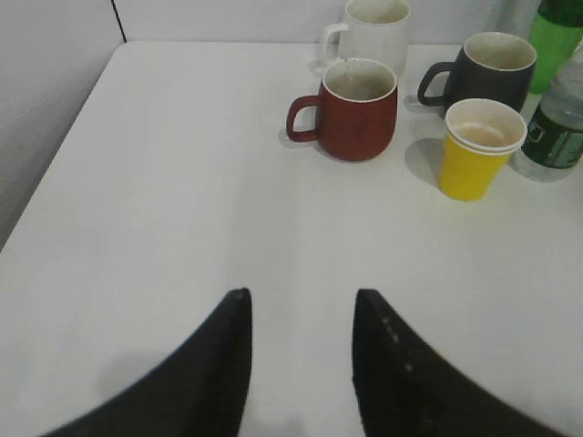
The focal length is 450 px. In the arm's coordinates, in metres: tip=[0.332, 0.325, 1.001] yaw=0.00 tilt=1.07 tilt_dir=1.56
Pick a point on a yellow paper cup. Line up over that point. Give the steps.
Yellow paper cup: pixel (478, 150)
Spot straight below the gripper: below the picture
Error right in the picture ~ 0.163 m
Error up in the picture ~ 0.244 m
Picture right, in the arm's axes = (cos(yaw), sin(yaw)) = (cos(0.00), sin(0.00)) = (1.000, 0.000)
Picture up, in the arm's axes = (-sin(yaw), cos(yaw)) = (0.000, 1.000)
Move = error right * picture right + error up * picture up = 0.163 * (1.000, 0.000) + 0.244 * (0.000, 1.000) = (0.163, 0.244) m
Target = tip + move = (0.332, 0.325) + (0.163, 0.244) = (0.495, 0.569) m
Distance to move = sqrt(0.163**2 + 0.244**2) = 0.293 m
Lined up before moving (within 0.02 m)? 0.293 >= 0.02, so no
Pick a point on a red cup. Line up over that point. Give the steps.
Red cup: pixel (351, 109)
Spot straight below the gripper: below the picture
Error right in the picture ~ 0.056 m
Error up in the picture ~ 0.309 m
Picture right, in the arm's axes = (cos(yaw), sin(yaw)) = (cos(0.00), sin(0.00)) = (1.000, 0.000)
Picture up, in the arm's axes = (-sin(yaw), cos(yaw)) = (0.000, 1.000)
Move = error right * picture right + error up * picture up = 0.056 * (1.000, 0.000) + 0.309 * (0.000, 1.000) = (0.056, 0.309) m
Target = tip + move = (0.332, 0.325) + (0.056, 0.309) = (0.388, 0.634) m
Distance to move = sqrt(0.056**2 + 0.309**2) = 0.314 m
Lined up before moving (within 0.02 m)? 0.314 >= 0.02, so no
